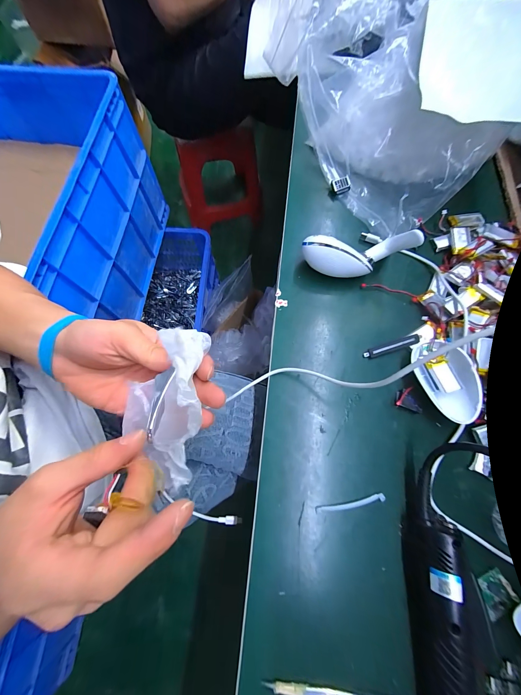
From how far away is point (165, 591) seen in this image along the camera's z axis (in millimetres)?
835

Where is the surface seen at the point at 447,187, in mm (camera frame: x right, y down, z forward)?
(225, -193, 306)

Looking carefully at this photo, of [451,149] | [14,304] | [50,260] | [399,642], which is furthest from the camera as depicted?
[50,260]

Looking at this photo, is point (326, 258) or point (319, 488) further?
point (326, 258)

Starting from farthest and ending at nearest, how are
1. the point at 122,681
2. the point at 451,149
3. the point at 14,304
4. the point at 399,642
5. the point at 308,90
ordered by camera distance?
the point at 122,681 → the point at 308,90 → the point at 451,149 → the point at 14,304 → the point at 399,642

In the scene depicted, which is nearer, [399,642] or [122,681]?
[399,642]

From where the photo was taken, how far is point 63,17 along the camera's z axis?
0.84 metres

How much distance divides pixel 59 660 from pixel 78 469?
102.5 cm

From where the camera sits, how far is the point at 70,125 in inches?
24.72

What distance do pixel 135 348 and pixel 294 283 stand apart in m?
0.20

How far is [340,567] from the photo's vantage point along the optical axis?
23.1cm

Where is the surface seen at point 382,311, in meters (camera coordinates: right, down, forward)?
(0.146, -0.043, 0.306)

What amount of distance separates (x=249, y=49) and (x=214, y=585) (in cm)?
139.1

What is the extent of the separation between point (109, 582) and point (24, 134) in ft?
3.35

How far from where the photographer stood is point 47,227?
416 mm

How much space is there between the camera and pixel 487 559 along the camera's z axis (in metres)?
0.22

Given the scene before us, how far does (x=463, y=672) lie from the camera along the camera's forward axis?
179 mm

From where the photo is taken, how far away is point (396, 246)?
10.89 inches

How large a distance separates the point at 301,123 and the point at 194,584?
4.095 feet

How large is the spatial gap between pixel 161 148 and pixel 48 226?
122.0 cm

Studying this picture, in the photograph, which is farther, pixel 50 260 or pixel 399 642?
pixel 50 260

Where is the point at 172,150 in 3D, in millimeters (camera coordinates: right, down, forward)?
(-444, -989, 1279)

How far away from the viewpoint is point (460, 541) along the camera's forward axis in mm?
204
